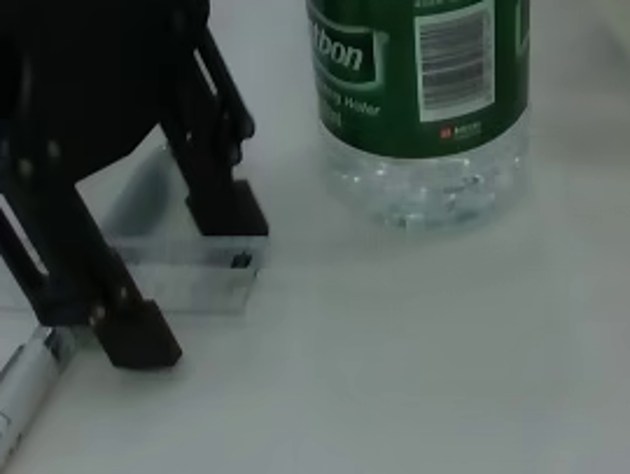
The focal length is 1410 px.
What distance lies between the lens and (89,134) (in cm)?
34.1

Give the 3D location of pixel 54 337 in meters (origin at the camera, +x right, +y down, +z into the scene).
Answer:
(-0.069, 0.027, 0.373)

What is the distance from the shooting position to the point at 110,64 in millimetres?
344

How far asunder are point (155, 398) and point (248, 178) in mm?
93

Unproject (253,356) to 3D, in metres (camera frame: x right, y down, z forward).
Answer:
(-0.016, 0.032, 0.373)

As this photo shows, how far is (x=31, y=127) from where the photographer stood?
31.9 centimetres

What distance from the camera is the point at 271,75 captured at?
0.475 metres

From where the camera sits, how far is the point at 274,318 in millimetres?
384

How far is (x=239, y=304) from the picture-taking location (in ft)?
1.277

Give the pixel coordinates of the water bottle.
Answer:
(416, 3)

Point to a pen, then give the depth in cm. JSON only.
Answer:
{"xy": [3, 414], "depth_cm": 35.3}

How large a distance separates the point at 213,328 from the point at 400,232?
0.063m

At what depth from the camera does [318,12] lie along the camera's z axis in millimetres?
374

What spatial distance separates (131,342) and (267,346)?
39mm

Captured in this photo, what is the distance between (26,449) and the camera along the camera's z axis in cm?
35.5

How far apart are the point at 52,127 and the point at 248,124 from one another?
85mm
